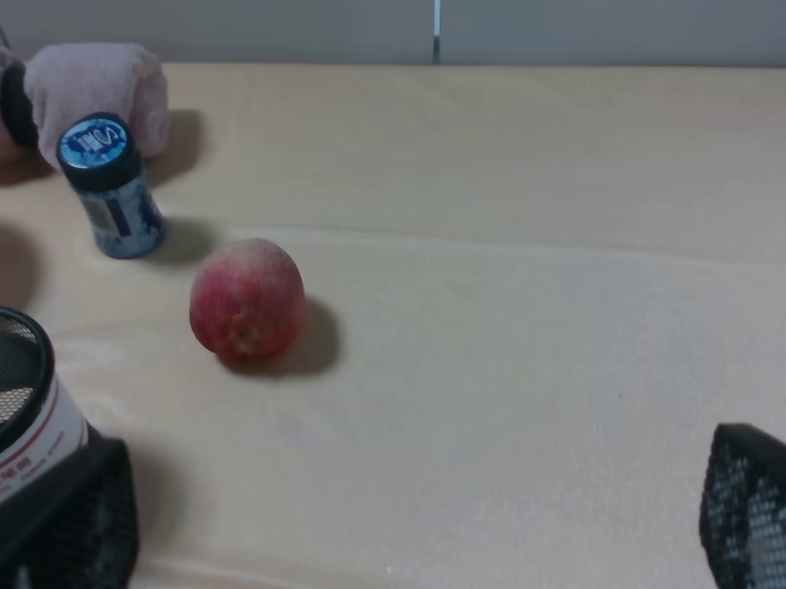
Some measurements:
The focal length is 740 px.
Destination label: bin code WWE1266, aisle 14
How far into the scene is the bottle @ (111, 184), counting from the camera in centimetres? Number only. 46.8
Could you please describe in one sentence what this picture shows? A pale tabletop holds a reddish round fruit, a small blue bottle with a dark cap, a pinkish cloth and a white cylindrical object with a black rim, with black gripper fingers at the lower corners.
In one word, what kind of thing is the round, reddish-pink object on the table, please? Fruit
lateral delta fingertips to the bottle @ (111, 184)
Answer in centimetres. left 17.9
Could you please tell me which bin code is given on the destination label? Bin code WWE1266
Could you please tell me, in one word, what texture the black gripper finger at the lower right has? Bumpy
